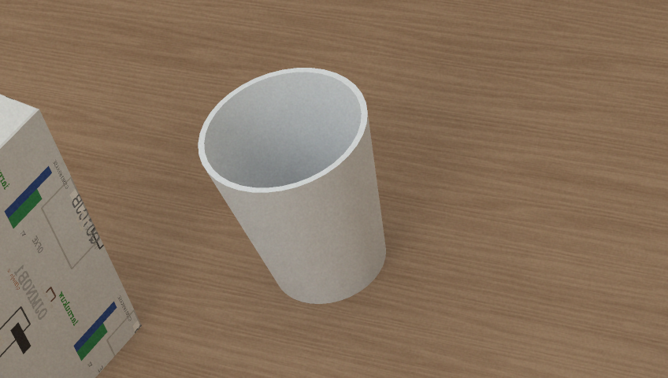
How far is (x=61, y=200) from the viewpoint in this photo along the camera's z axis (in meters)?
0.97

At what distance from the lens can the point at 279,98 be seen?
1013mm

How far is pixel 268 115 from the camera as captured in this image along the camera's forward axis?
3.338 ft

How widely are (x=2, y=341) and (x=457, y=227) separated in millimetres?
232

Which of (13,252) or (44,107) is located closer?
(13,252)

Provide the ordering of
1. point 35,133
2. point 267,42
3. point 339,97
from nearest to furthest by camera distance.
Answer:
point 35,133, point 339,97, point 267,42

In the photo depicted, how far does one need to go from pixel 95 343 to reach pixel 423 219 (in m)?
0.17

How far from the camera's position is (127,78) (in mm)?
1179

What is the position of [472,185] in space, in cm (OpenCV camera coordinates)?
(7.0, -0.2, 105.5)

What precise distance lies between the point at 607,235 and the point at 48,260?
268mm

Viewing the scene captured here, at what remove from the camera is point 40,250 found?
0.96 metres

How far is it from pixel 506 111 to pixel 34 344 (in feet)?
0.91

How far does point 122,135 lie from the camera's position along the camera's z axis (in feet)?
3.76

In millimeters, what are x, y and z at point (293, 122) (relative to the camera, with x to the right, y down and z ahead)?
(-20, -33, 1022)

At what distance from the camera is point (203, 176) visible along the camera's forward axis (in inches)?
43.59

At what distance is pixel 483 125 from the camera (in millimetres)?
1083

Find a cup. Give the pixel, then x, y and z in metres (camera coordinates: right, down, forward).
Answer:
(292, 144), at (-0.020, -0.022, 1.030)

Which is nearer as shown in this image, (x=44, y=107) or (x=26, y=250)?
(x=26, y=250)
